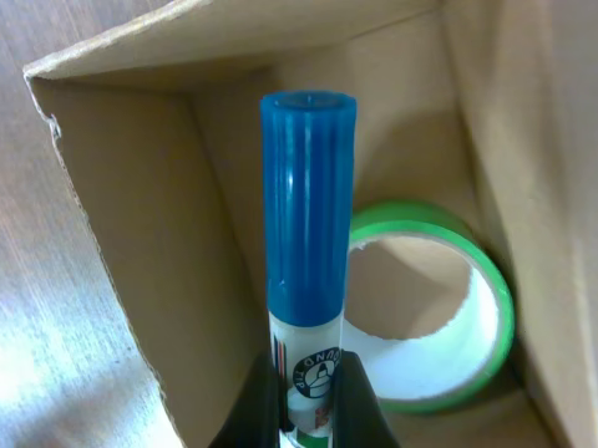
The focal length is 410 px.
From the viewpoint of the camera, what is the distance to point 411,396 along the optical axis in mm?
188

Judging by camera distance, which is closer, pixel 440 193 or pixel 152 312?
pixel 152 312

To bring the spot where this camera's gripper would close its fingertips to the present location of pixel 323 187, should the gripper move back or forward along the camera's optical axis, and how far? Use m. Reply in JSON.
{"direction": "back", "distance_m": 0.028}

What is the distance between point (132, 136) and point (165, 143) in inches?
0.89

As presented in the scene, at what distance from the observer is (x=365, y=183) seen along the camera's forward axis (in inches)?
8.29

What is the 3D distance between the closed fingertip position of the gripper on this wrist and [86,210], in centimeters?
8.6

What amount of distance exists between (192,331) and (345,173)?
12.5cm

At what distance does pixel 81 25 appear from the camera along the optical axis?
217 millimetres

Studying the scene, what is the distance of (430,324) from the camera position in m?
0.222

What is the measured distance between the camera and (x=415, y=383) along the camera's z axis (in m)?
0.195

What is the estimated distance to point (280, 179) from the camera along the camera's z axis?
68mm

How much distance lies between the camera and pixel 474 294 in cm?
20.8

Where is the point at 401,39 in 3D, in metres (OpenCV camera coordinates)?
(0.049, -0.088, 0.189)

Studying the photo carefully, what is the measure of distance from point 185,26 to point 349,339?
17.5 centimetres

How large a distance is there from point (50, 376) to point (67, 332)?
4.2 centimetres

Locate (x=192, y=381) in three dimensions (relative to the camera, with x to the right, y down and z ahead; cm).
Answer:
(-4.2, 6.2, 16.1)

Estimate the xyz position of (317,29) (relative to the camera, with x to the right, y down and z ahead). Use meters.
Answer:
(0.007, -0.079, 0.162)

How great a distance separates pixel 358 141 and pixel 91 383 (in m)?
0.245

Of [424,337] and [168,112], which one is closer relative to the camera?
[168,112]

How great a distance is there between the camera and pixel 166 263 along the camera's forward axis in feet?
0.533

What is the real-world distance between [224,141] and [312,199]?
160 millimetres

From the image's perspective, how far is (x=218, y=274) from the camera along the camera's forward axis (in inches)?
7.94

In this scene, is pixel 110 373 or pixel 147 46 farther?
pixel 110 373

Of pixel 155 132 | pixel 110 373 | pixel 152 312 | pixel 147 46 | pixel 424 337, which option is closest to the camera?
pixel 147 46

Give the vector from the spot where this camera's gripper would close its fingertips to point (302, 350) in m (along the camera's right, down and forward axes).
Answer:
(-0.002, -0.010, -0.016)

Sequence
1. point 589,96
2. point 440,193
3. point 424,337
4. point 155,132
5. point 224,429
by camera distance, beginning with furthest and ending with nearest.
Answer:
point 424,337 → point 440,193 → point 155,132 → point 589,96 → point 224,429

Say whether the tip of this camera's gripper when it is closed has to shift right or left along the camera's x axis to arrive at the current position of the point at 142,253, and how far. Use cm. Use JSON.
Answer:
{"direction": "left", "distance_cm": 6.0}
